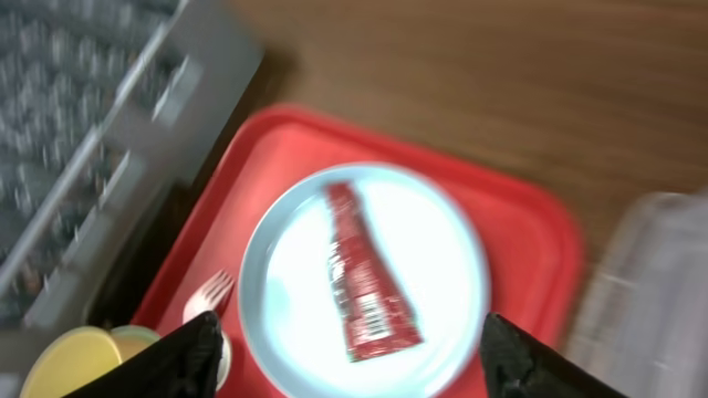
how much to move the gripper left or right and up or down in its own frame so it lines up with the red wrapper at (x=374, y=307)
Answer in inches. Right 0.6 inches; down 4.3 inches.
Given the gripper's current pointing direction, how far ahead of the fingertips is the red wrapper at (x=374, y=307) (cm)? 13.2 centimeters.
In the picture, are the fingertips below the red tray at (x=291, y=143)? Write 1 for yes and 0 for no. 1.
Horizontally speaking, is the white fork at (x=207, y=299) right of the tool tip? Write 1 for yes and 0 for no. 0
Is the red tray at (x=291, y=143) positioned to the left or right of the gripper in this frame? Left.
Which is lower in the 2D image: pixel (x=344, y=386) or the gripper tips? Pixel (x=344, y=386).
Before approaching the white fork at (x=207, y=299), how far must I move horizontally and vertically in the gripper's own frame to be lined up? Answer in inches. Left 4.8 inches; down 5.1 inches.
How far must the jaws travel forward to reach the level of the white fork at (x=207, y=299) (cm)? 16.4 centimeters.
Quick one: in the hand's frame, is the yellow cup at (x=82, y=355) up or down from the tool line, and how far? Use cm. Down 10.9 centimeters.
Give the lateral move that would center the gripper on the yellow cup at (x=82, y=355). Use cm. Left 16.6 centimeters.
